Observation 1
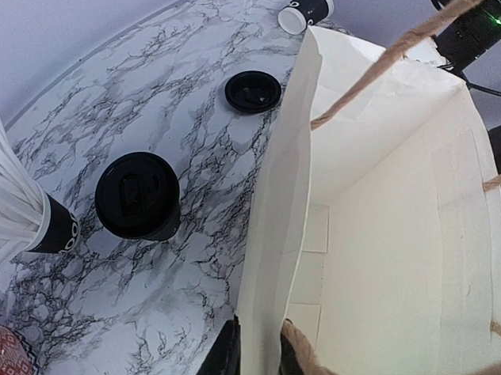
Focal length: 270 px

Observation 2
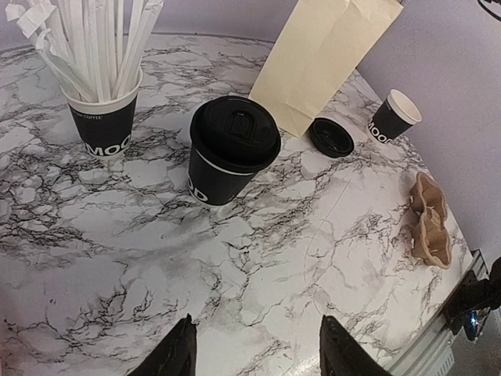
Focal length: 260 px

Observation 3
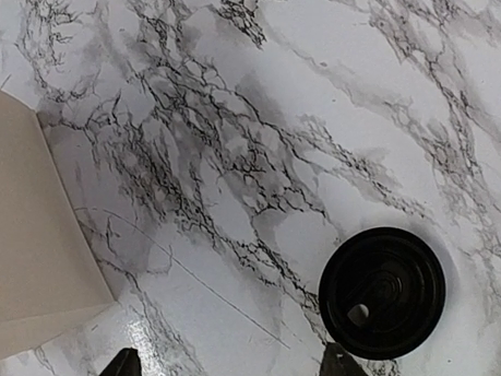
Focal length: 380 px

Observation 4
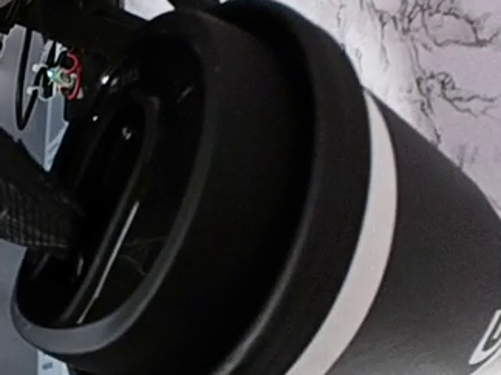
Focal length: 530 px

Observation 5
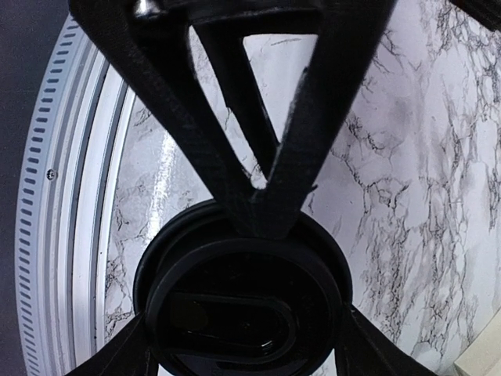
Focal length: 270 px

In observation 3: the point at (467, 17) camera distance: 28.5 cm
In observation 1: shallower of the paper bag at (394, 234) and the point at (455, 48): the paper bag at (394, 234)
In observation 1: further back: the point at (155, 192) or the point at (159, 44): the point at (159, 44)
